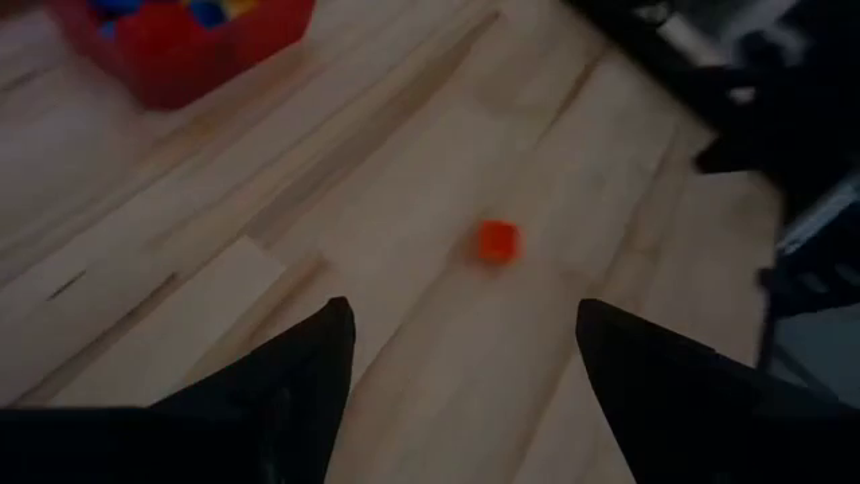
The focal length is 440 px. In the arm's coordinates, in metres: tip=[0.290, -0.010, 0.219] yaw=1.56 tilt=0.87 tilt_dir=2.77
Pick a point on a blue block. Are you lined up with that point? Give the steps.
Blue block: pixel (217, 19)
Where the gripper would land if lowered straight down: (321, 405)
Offset right in the picture ~ -0.118 m
Offset up in the picture ~ 0.269 m
Picture right, in the arm's axes = (cos(yaw), sin(yaw)) = (cos(1.56), sin(1.56)) = (0.011, 1.000)
Picture up, in the arm's axes = (-sin(yaw), cos(yaw)) = (-1.000, 0.011)
Move = offset right * picture right + offset up * picture up = -0.118 * (0.011, 1.000) + 0.269 * (-1.000, 0.011) = (-0.270, -0.115) m
New position = tip + move = (0.290, -0.010) + (-0.270, -0.115) = (0.020, -0.125) m
Distance to move = sqrt((-0.270)**2 + (-0.115)**2) = 0.293 m
Lined up (within 0.02 m)? 0.293 >= 0.02, so no
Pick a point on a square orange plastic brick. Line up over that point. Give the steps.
Square orange plastic brick: pixel (500, 233)
Where the gripper would land if lowered straight down: (321, 405)
Offset right in the picture ~ 0.139 m
Offset up in the picture ~ 0.151 m
Picture right, in the arm's axes = (cos(yaw), sin(yaw)) = (cos(1.56), sin(1.56)) = (0.011, 1.000)
Picture up, in the arm's axes = (-sin(yaw), cos(yaw)) = (-1.000, 0.011)
Move = offset right * picture right + offset up * picture up = 0.139 * (0.011, 1.000) + 0.151 * (-1.000, 0.011) = (-0.149, 0.141) m
New position = tip + move = (0.290, -0.010) + (-0.149, 0.141) = (0.141, 0.131) m
Distance to move = sqrt((-0.149)**2 + 0.141**2) = 0.205 m
Lined up before the move (within 0.02 m)? 0.205 >= 0.02, so no
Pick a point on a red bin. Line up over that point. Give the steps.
Red bin: pixel (171, 75)
Where the gripper would land if lowered straight down: (321, 405)
Offset right in the picture ~ -0.136 m
Offset up in the picture ~ 0.211 m
Picture right, in the arm's axes = (cos(yaw), sin(yaw)) = (cos(1.56), sin(1.56)) = (0.011, 1.000)
Picture up, in the arm's axes = (-sin(yaw), cos(yaw)) = (-1.000, 0.011)
Move = offset right * picture right + offset up * picture up = -0.136 * (0.011, 1.000) + 0.211 * (-1.000, 0.011) = (-0.212, -0.134) m
New position = tip + move = (0.290, -0.010) + (-0.212, -0.134) = (0.078, -0.144) m
Distance to move = sqrt((-0.212)**2 + (-0.134)**2) = 0.251 m
Lined up before the move (within 0.02 m)? 0.251 >= 0.02, so no
